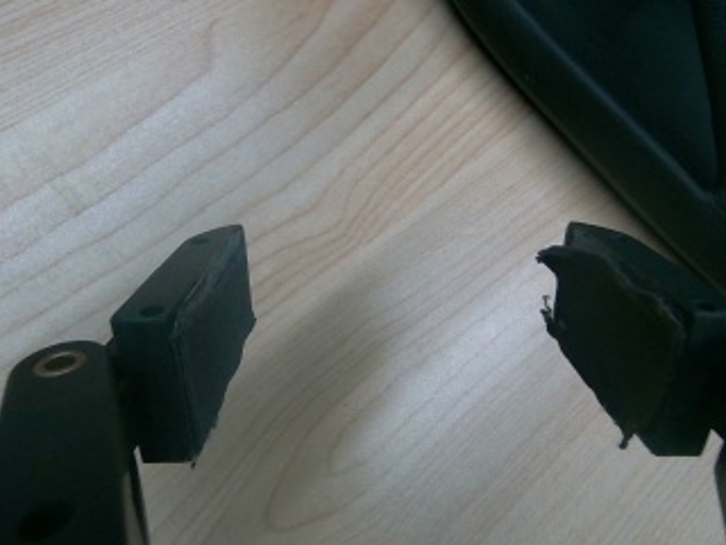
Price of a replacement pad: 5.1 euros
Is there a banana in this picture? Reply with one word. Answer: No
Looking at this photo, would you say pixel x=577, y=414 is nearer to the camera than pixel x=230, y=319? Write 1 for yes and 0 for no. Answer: 0
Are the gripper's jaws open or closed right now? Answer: The gripper's jaws are open, with a gap between them.
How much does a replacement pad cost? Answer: 5.1 euros
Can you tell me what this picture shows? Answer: Two black gripper fingers with worn, ragged pads are spread apart over a light wood-grain surface, with part of a dark object in the upper right corner.
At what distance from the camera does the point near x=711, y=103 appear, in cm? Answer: about 15.6 cm
